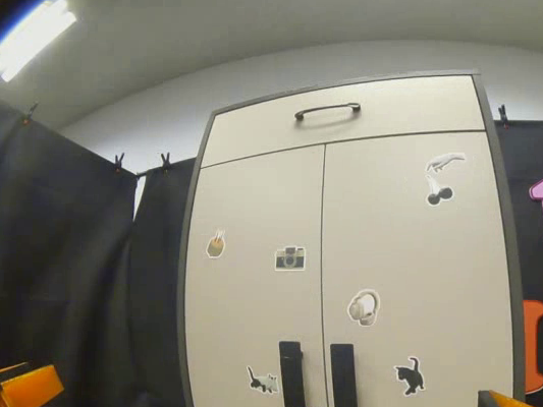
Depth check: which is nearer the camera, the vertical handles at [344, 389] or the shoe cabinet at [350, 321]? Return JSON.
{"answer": "vertical handles"}
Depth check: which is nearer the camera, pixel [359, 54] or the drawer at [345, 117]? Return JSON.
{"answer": "drawer at [345, 117]"}
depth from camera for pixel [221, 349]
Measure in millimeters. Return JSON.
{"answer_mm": 480}
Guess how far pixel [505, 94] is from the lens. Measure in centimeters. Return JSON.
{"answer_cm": 152.7}
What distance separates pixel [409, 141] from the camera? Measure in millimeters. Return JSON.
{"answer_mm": 486}
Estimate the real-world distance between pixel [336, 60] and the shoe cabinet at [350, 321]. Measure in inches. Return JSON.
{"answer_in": 86.5}
